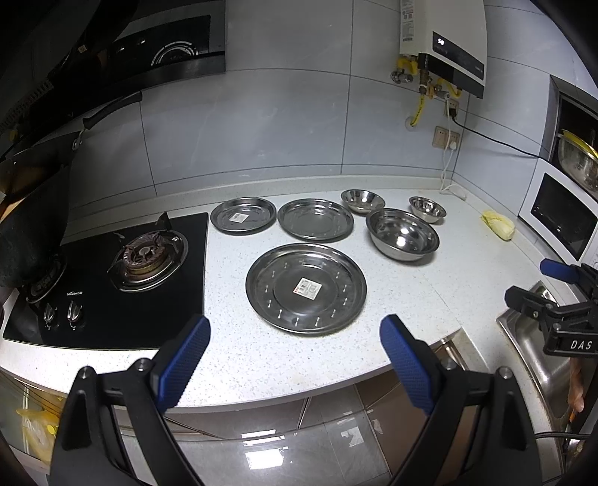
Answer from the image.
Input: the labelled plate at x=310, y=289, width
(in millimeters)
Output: Around 205 millimeters across.
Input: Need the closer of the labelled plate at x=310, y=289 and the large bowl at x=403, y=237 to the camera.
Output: The labelled plate is closest.
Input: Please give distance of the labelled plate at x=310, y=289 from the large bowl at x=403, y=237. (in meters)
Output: Approximately 0.285 meters.
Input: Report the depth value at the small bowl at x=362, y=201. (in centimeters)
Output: Close to 62.5 centimeters.
